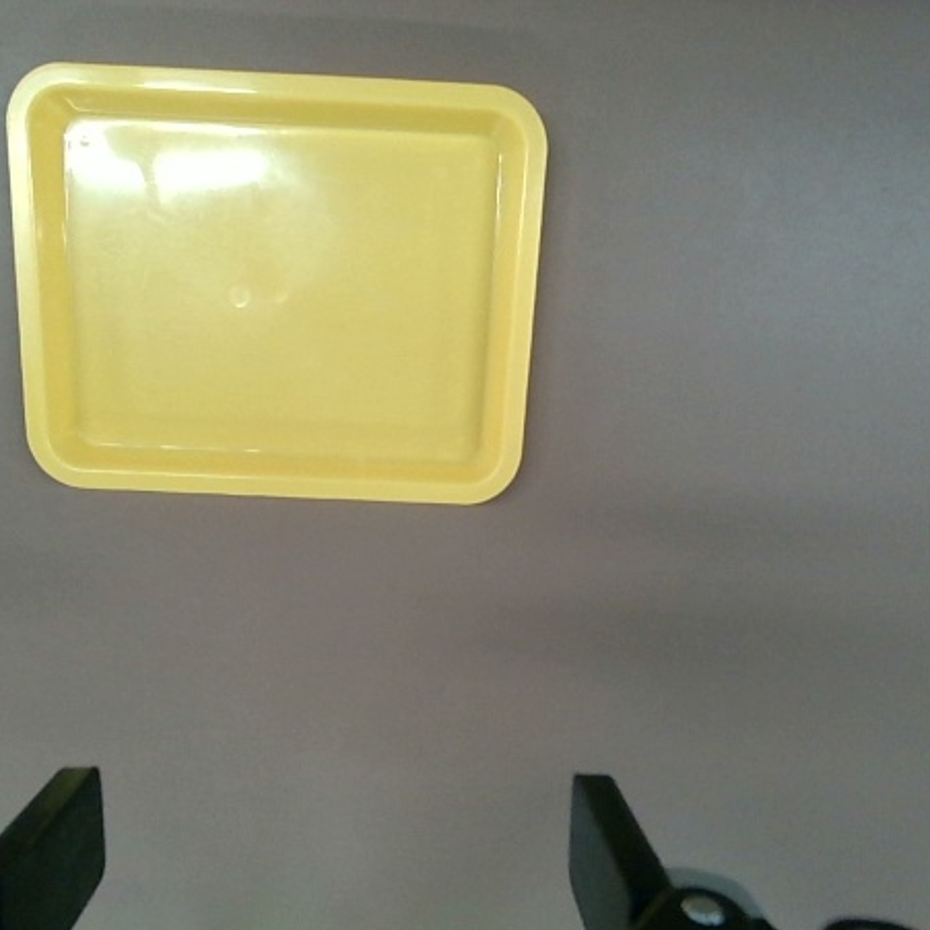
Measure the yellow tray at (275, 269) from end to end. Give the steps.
Real size ≈ 33.6 cm
Opposite edges: (16, 273), (533, 295)
Size in pixels = √((533 - 16)² + (295 - 273)²) = 517 px
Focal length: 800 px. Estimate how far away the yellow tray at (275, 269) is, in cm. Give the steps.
Depth = focal length × real size / size in pixels = 800 × 33.6 / 517 = 52.0 cm
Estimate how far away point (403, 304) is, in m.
0.544
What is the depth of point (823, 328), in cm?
54.8
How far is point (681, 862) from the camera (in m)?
0.651
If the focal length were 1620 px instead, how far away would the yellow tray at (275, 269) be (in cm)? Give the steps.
Depth = focal length × real size / size in pixels = 1620 × 33.6 / 517 = 105.3 cm
